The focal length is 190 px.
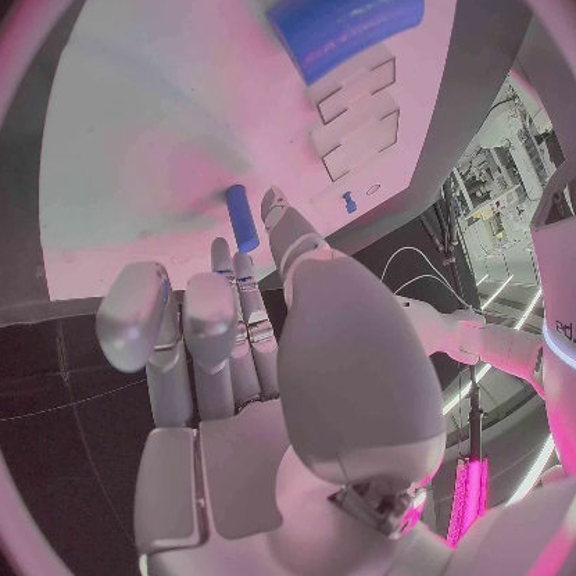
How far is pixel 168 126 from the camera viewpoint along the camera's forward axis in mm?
74

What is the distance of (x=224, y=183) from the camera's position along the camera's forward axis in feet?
0.44

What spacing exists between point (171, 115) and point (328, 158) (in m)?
0.11

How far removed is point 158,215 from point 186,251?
2.71 inches

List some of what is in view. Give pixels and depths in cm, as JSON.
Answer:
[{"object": "small blue peg", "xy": [240, 217], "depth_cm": 12.5}]

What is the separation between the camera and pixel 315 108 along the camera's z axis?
10.3 centimetres

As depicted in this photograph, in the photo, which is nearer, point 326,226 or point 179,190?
point 179,190

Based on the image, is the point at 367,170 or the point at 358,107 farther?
the point at 367,170

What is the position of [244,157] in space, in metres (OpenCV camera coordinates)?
(-0.031, -0.074, 0.119)

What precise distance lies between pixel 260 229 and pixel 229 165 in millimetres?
102

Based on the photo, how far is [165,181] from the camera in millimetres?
103

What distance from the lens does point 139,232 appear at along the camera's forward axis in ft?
0.42

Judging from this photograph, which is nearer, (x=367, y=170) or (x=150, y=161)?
(x=150, y=161)

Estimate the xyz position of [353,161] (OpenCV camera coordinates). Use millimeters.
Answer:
(55, -86, 139)

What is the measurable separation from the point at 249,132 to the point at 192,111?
0.125ft

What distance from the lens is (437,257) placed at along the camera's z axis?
0.60 metres

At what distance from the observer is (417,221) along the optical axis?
62.5 centimetres

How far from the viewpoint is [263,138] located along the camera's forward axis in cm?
11.0
